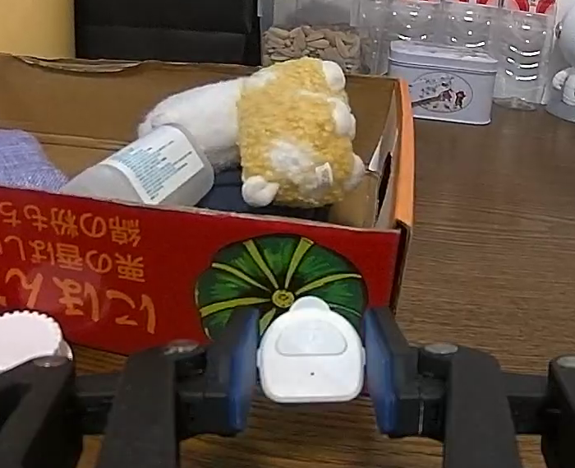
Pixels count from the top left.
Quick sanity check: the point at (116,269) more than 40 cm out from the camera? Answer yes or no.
No

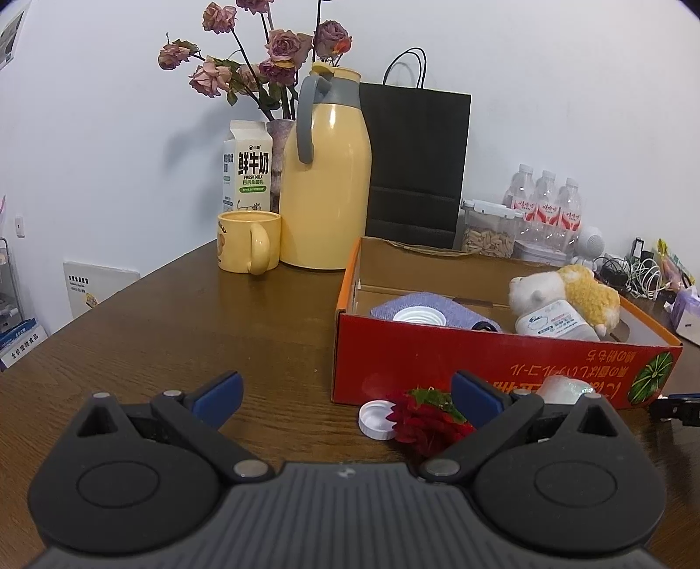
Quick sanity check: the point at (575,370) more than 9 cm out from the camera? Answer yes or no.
Yes

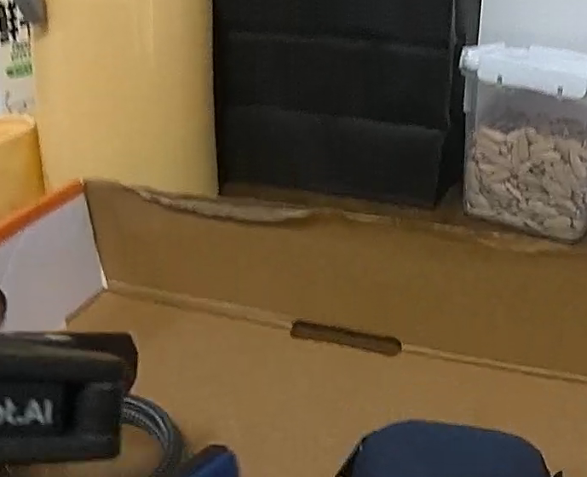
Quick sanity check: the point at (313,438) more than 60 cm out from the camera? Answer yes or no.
No

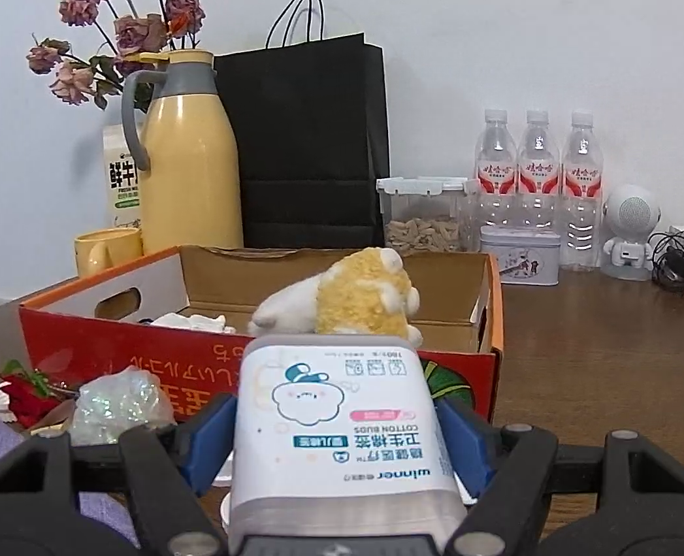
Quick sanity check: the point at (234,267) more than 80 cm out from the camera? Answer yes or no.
No

